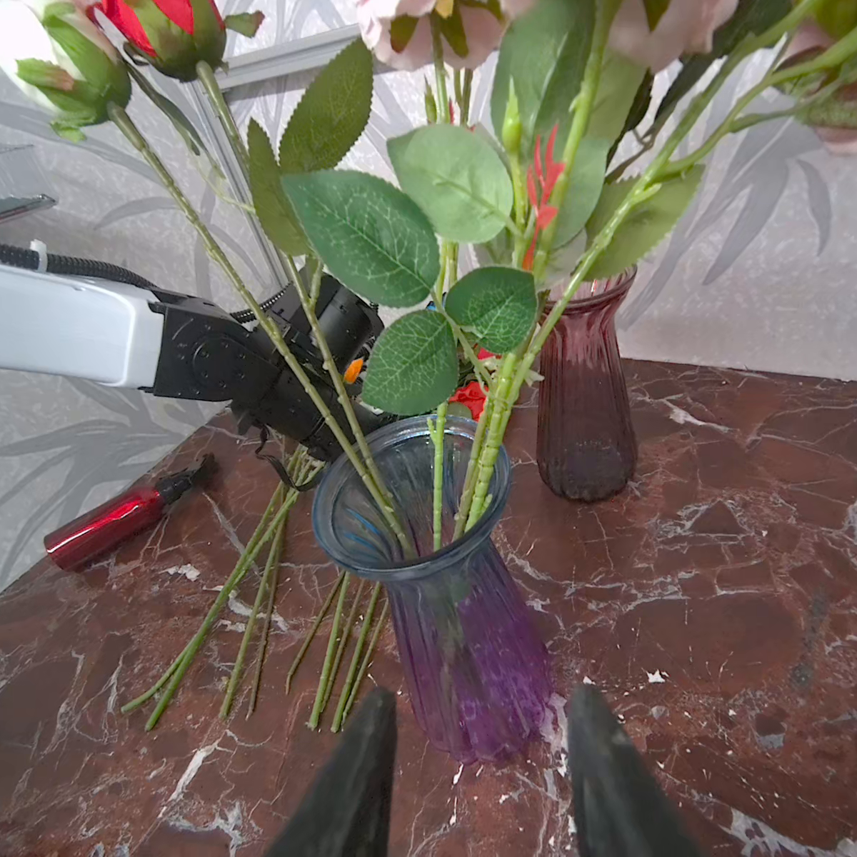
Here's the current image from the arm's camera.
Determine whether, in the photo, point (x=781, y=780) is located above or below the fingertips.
below

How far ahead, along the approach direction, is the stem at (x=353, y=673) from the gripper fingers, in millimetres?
219 millimetres

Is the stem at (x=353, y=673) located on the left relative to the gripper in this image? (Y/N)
Y

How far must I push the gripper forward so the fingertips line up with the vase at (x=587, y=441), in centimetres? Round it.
34 centimetres

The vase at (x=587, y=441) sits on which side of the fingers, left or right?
right

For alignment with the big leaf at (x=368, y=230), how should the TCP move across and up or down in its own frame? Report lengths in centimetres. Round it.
left: 3 centimetres, up: 7 centimetres

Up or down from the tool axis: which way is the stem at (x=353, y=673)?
down

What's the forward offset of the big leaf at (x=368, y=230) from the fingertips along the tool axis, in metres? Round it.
0.11 metres

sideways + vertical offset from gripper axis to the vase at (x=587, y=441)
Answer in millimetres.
right: 109 millimetres, down: 123 millimetres

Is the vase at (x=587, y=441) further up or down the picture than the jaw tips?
up

